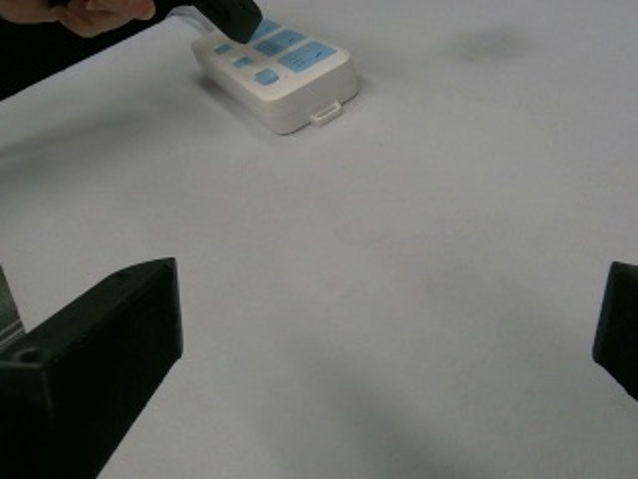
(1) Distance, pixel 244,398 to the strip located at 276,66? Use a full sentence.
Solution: The actual distance between pixel 244,398 and the strip located at 276,66 is close to 221 millimeters.
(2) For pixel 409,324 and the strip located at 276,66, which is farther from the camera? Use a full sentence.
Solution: Looking at pixel 409,324 and the strip located at 276,66, the one further back is the strip located at 276,66.
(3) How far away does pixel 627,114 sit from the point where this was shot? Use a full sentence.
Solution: Measured from the camera, pixel 627,114 is 220 millimeters away.
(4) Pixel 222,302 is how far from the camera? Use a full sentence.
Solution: The distance between the camera and pixel 222,302 comes out to 219 millimeters.
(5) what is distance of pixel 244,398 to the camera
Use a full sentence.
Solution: Pixel 244,398 lies at roughly 183 millimeters from the camera.
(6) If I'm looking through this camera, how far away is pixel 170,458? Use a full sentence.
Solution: The estimated depth of pixel 170,458 from the camera is 176 millimeters.
